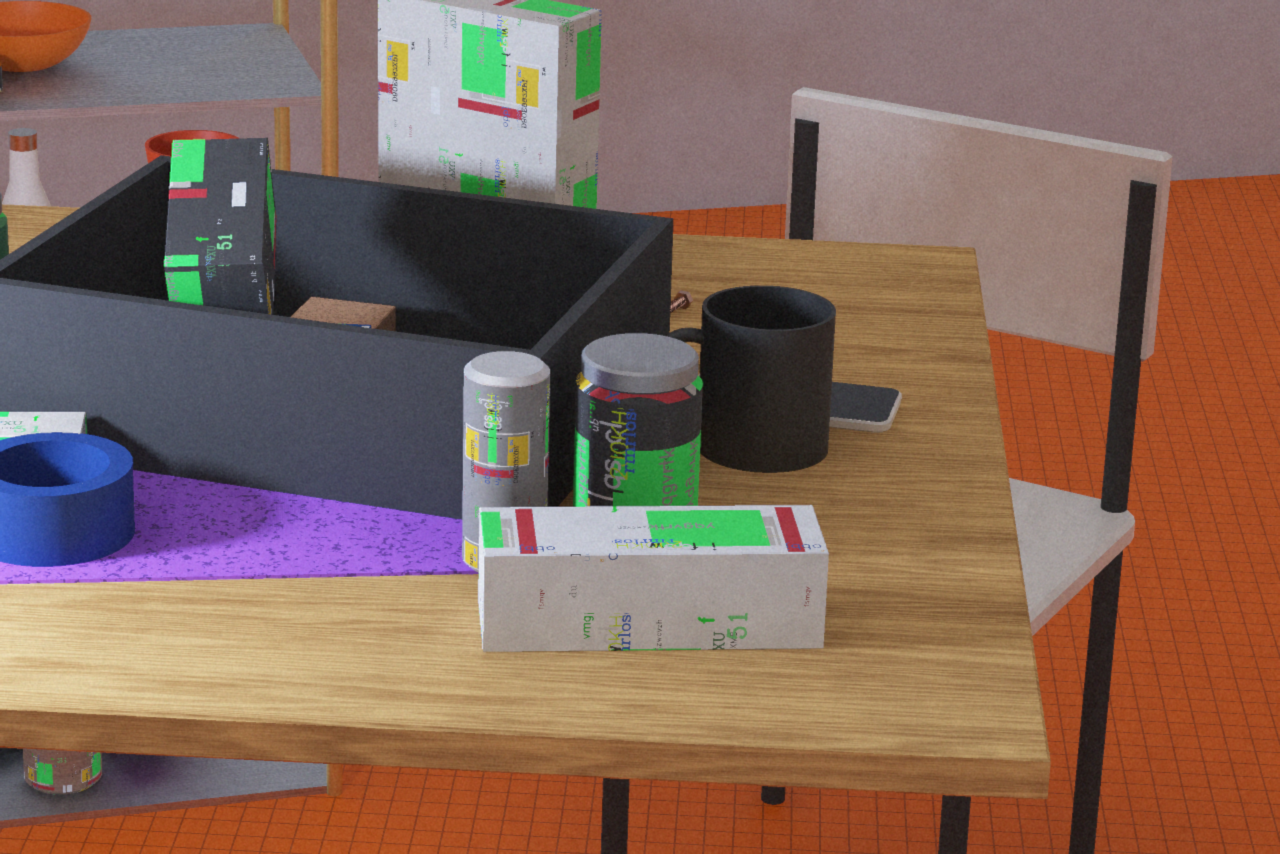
The camera depth at the spot at (1,487) is 1.97 m.
Between the spot at (414,288) and the can near (503,438), the one more in the foreground is the can near (503,438).
Seen from the camera, the box near (490,98) lies at a depth of 2.47 m.
From the viewpoint, the spot at (862,800) is farther than the jar near (637,423) by approximately 1.69 m.
